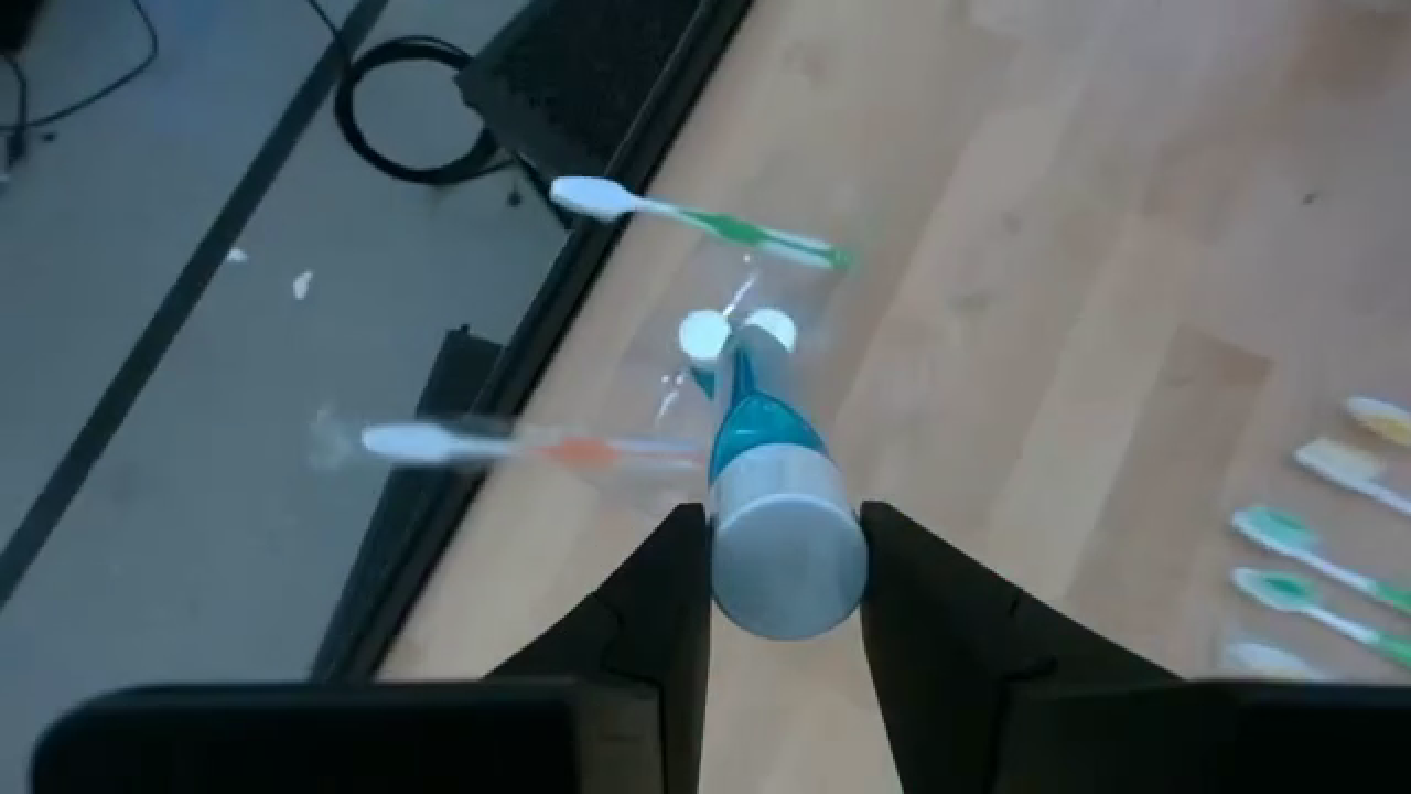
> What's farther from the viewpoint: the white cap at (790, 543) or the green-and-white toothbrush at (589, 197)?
The green-and-white toothbrush is the farther one.
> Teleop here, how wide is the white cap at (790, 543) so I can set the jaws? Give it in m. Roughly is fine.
Probably around 0.02 metres.
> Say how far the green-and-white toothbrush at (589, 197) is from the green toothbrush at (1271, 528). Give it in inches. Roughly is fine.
Somewhere around 14 inches.
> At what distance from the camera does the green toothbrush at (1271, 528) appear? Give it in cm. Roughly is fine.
34 centimetres from the camera.
